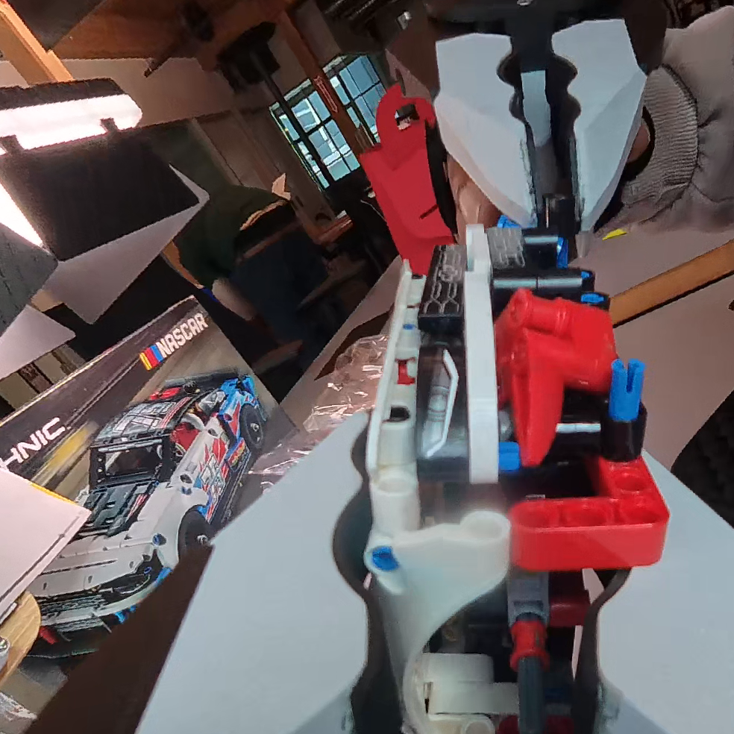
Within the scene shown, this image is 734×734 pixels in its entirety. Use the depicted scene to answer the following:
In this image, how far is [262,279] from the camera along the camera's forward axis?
3.092 m

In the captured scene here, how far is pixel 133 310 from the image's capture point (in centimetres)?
135.3

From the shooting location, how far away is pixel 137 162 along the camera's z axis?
1.915ft

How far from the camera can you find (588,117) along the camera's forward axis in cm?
17.1

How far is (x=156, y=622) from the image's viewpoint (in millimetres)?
82

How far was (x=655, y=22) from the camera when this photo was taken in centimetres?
20.7

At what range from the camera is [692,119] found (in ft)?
1.037

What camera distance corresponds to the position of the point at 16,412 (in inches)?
24.11
